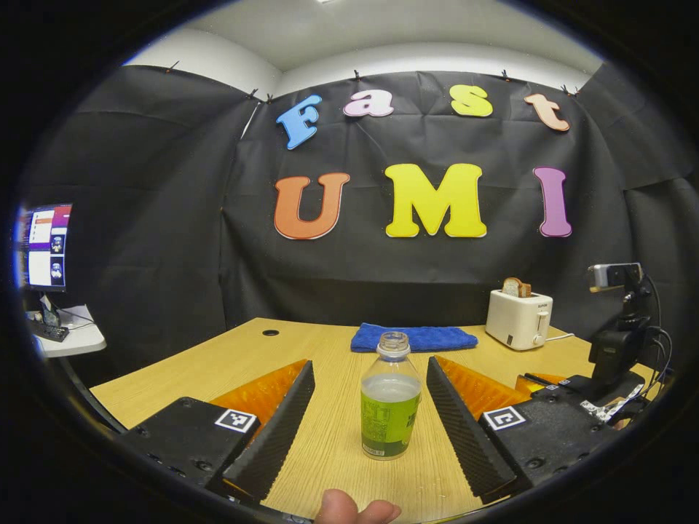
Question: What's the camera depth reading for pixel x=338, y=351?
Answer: Roughly 0.520 m.

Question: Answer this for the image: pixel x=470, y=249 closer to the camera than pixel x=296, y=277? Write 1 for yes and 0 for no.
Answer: 1

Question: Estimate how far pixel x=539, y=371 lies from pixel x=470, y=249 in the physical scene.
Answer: Roughly 0.463 m.

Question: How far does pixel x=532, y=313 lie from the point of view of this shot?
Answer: Roughly 0.412 m.

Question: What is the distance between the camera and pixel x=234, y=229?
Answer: Roughly 0.850 m.

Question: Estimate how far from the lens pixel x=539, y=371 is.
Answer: Roughly 0.325 m.

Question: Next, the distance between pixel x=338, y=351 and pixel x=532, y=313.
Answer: Roughly 0.483 m.

